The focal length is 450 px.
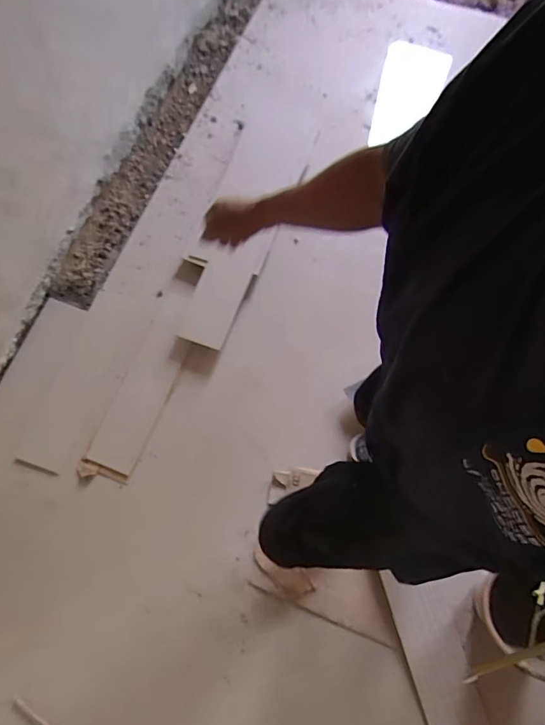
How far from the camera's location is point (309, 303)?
1446 mm

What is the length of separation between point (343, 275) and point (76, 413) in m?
0.949

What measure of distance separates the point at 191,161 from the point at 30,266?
2.223 feet

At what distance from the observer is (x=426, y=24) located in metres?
1.732

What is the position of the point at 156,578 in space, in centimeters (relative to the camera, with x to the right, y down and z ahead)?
(-32.3, 60.5, 124.0)

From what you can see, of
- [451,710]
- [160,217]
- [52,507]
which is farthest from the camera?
[160,217]

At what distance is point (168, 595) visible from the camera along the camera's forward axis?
1.235 m

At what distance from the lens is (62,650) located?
51.17 inches

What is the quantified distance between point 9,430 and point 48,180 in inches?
30.75

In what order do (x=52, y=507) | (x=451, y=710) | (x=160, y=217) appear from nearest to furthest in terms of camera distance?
1. (x=451, y=710)
2. (x=52, y=507)
3. (x=160, y=217)

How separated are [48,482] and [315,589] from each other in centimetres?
85.1

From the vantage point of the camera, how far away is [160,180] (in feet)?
5.340

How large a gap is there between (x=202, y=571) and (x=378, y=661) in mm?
535

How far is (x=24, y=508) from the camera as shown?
1.355 m

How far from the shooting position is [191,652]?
121.4cm

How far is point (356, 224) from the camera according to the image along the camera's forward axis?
20.65 inches

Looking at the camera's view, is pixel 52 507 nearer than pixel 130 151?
Yes

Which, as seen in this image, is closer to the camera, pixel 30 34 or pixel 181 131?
pixel 30 34

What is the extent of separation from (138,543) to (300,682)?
58.7 cm

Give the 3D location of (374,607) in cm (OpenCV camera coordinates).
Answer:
(27.9, 67.0, 120.1)

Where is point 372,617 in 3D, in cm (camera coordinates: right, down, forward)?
(27.2, 69.8, 119.7)

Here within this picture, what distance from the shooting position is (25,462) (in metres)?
1.358
